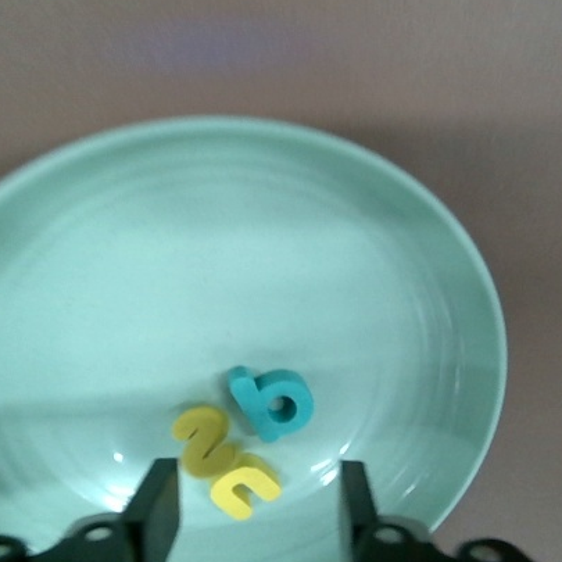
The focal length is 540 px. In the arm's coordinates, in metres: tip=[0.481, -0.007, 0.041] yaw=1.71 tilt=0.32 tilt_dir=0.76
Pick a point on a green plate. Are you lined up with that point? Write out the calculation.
Green plate: pixel (157, 257)
Going straight down, the gripper lands at: (248, 424)
Gap right in the picture ≈ -0.025 m
Gap up in the picture ≈ 0.065 m
Picture right, in the arm's axes = (cos(yaw), sin(yaw)) = (cos(1.71), sin(1.71)) = (-0.139, 0.990)
Picture up, in the arm's axes = (-sin(yaw), cos(yaw)) = (-0.990, -0.139)
Move = gap right × picture right + gap up × picture up = -0.025 × (-0.139, 0.990) + 0.065 × (-0.990, -0.139) = (-0.061, -0.034) m
New position = tip + move = (0.481, -0.007) + (-0.061, -0.034) = (0.420, -0.041) m
Distance to move = √((-0.061)² + (-0.034)²) = 0.070 m
Lined up (within 0.02 m)? 0.070 ≥ 0.02, so no
